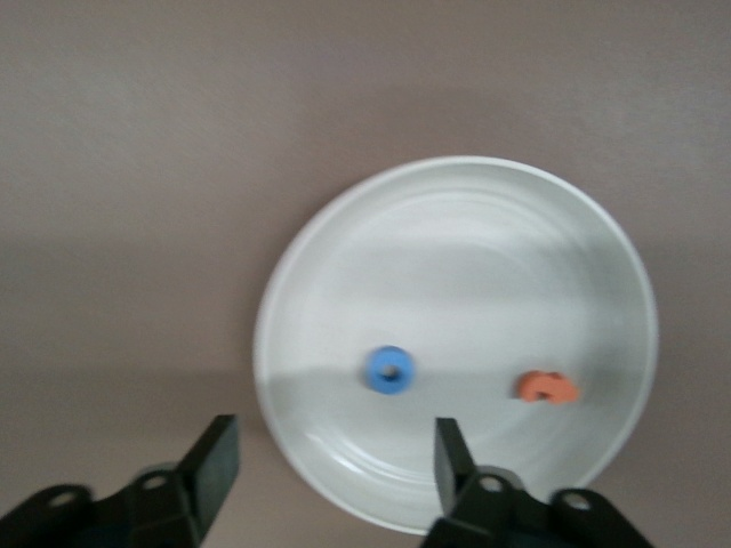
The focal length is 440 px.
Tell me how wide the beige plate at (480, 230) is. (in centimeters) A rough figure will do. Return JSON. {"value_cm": 20}
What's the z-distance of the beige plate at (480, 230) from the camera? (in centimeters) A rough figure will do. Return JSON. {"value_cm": 23}
